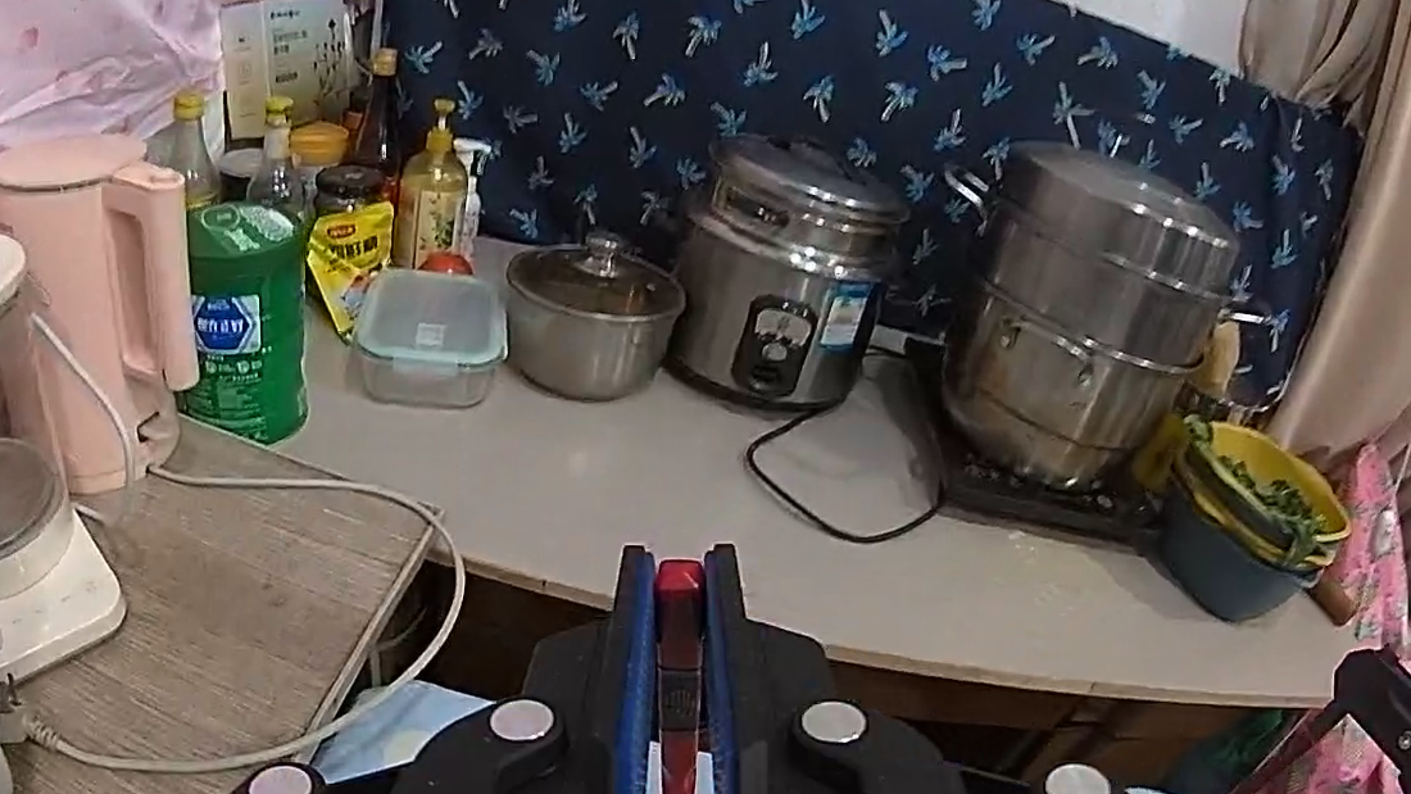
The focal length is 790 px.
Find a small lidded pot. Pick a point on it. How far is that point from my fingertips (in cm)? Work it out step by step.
Where the fingertips would meet: pixel (678, 567), depth ≈ 13.1 cm
Small lidded pot: pixel (591, 313), depth ≈ 76.5 cm
Forward = object depth − fingertip depth = 76.5 − 13.1 = 63.4 cm
Right of the fingertips ≈ -8.5 cm
Down from the fingertips ≈ -8.1 cm
Straight-line distance = √(forward² + right² + down²) = √(63.4² + (-8.5)² + (-8.1)²) = 64.5 cm
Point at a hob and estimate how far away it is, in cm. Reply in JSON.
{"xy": [1044, 503], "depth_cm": 75.2}
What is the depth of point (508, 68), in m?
1.02
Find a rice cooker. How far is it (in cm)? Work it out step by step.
Location: (785, 287)
Opposite edges: (682, 246), (880, 306)
Size in pixels = √((880 − 682)² + (306 − 246)²) = 207 px
Actual size ≈ 22.2 cm
Distance from the camera = focal length × actual size / size in pixels = 790 × 22.2 / 207 = 84.7 cm
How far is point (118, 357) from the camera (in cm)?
45.3
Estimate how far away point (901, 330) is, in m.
1.13
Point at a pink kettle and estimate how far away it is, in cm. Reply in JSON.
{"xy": [98, 300], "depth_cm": 42.3}
